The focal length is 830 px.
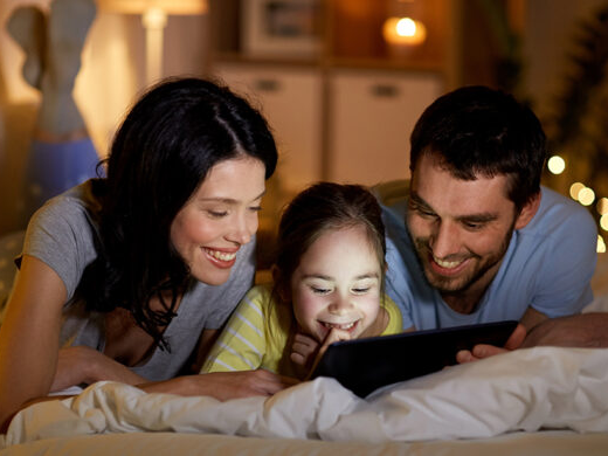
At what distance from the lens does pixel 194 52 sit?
4019 mm

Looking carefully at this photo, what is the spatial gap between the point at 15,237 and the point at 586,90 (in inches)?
94.0

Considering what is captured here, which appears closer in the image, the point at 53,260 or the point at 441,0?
the point at 53,260

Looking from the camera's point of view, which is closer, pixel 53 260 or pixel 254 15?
pixel 53 260

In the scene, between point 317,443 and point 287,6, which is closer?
point 317,443

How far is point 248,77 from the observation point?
398cm

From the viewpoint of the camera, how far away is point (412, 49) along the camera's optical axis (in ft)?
13.3

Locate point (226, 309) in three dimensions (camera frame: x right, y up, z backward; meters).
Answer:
(-0.14, -0.15, -1.51)

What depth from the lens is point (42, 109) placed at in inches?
98.4

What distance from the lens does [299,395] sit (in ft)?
3.64

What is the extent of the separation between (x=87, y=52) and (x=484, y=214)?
2.21 m

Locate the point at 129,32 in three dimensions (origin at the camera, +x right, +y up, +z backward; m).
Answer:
(-0.75, 0.85, -3.62)

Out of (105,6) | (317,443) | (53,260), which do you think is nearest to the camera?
(317,443)

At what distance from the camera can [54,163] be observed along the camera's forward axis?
2.47 m

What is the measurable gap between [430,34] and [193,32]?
1.16 m

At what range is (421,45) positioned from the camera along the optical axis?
4.13m

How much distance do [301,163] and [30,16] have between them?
170 cm

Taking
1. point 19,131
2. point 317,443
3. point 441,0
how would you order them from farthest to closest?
1. point 441,0
2. point 19,131
3. point 317,443

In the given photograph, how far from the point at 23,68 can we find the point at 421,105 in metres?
2.00

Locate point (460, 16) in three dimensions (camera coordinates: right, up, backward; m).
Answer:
(0.74, 1.00, -3.93)

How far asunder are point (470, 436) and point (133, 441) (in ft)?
1.46

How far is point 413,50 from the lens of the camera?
4.08 meters

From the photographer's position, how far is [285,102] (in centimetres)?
397
